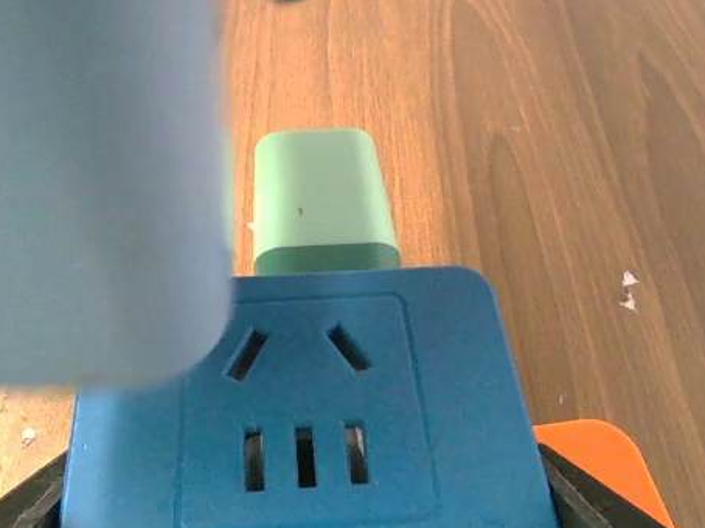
Identify whichever of the spot at pixel (399, 204) and the spot at pixel (188, 427) lies farther from the camera. The spot at pixel (399, 204).
Please tell me the depth of the spot at pixel (288, 354) as seen from the camera. Roughly 8.1 cm.
From this vantage point, how far off is the blue plastic socket block at (308, 441)? Roughly 7.6 cm.
How far into the scene is the spot at pixel (614, 191), counting from the camera? Roughly 22.9 cm.
The spot at pixel (691, 11) is it farther from camera than the spot at pixel (465, 331)? (Y/N) Y.
What distance separates the spot at pixel (544, 31) from the camera? Roughly 28.7 cm.
